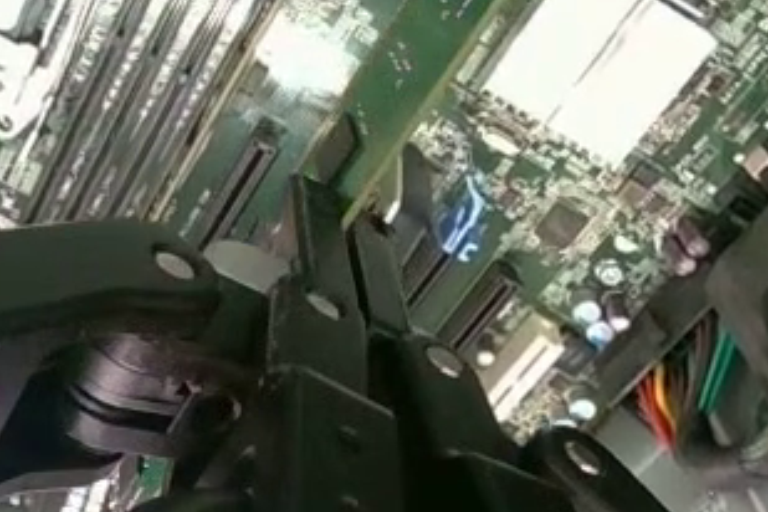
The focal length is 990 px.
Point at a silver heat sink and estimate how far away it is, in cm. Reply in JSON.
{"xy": [585, 41], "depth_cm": 24.7}
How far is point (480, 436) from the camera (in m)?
0.115
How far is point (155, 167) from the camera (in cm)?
28.7
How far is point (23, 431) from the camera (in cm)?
10.5
